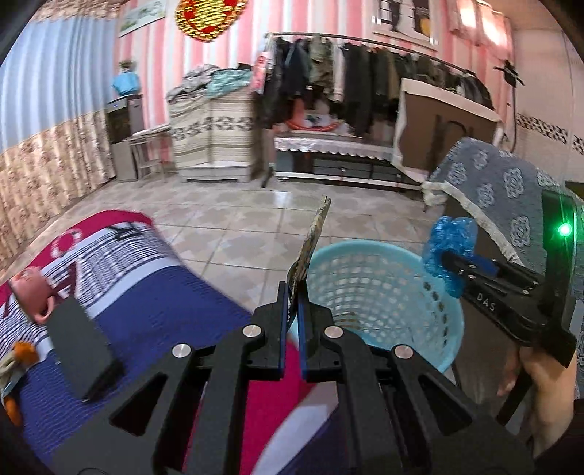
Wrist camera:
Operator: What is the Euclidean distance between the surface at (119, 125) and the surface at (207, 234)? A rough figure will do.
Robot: 202 cm or so.
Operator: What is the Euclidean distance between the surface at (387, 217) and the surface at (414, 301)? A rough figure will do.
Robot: 127 cm or so.
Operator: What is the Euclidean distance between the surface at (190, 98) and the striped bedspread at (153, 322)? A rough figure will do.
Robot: 192 cm or so.
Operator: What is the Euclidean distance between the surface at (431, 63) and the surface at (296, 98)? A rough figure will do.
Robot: 121 cm or so.
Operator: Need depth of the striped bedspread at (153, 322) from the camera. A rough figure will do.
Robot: Roughly 21 cm from the viewpoint.
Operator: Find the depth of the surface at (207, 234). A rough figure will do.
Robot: 126 cm, roughly.
